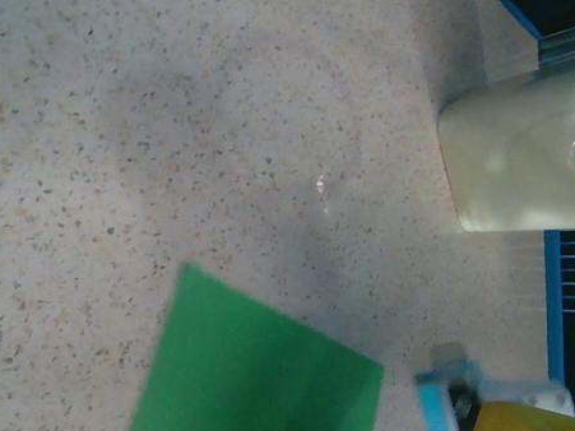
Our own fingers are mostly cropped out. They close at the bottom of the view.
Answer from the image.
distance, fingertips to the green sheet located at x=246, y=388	17.7 centimeters.
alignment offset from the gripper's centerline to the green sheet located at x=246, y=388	1.2 centimeters right; 11.5 centimeters down.
